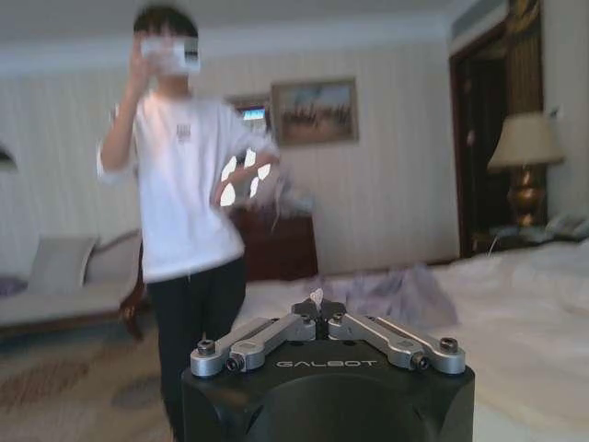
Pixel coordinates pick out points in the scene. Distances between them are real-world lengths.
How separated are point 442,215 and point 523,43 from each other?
5.450 ft

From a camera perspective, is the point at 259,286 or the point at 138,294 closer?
the point at 259,286

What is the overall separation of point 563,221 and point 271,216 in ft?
6.56

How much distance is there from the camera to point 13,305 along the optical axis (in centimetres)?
273.6

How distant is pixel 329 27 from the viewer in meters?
3.36

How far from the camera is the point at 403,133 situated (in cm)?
354.9

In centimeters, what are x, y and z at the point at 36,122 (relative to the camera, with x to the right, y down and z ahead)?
(-230.9, -92.6, 319.3)

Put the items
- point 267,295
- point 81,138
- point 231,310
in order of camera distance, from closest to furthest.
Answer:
point 231,310, point 267,295, point 81,138

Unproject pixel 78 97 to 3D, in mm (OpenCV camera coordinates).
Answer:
(-1939, -1151, 3207)

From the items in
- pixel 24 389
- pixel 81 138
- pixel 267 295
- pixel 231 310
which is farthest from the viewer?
pixel 81 138

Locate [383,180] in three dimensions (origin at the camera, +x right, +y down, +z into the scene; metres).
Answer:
(0.862, -0.455, 3.584)

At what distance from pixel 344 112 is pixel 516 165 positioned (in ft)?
5.45

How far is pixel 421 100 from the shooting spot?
3528mm

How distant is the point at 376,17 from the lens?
3.36 meters

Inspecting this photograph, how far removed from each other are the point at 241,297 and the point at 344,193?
7.842 ft

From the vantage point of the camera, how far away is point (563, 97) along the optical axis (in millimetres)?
2271

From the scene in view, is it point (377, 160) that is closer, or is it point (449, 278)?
point (449, 278)

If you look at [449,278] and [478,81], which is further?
[478,81]

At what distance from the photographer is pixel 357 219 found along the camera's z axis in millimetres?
3605

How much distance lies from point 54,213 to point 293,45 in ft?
8.78

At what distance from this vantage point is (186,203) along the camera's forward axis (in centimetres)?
120.9

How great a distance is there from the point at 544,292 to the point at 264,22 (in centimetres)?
302.1

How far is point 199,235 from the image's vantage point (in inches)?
48.09
